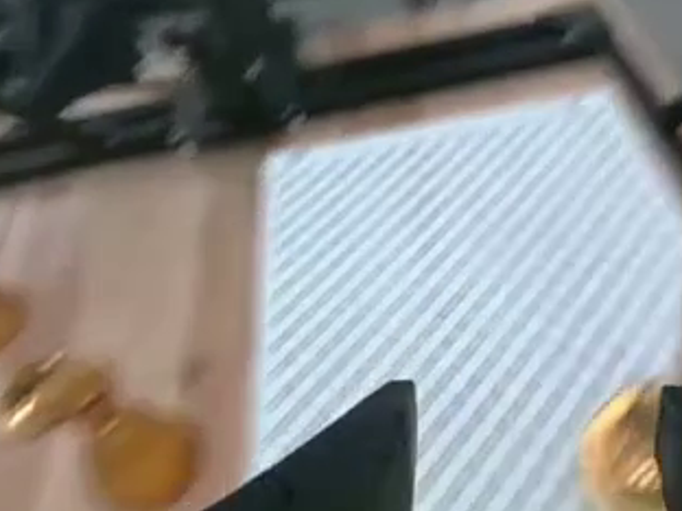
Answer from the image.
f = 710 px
Prompt: Need to know how much deeper pixel (x=506, y=162) is than pixel (x=652, y=322).
Response: about 0.102 meters

Prompt: Could you estimate how far pixel (x=556, y=223) is from the camera?
Response: about 0.348 meters

Prompt: What's the length of the vector from pixel (x=506, y=162) to pixel (x=556, y=223)?
Response: about 0.058 meters

Prompt: What distance is pixel (x=589, y=193) from the camera at?
Response: about 0.357 meters

Prompt: is pixel (x=145, y=461) further away than 0.7 meters from cam
Reply YES or NO.
Response: NO

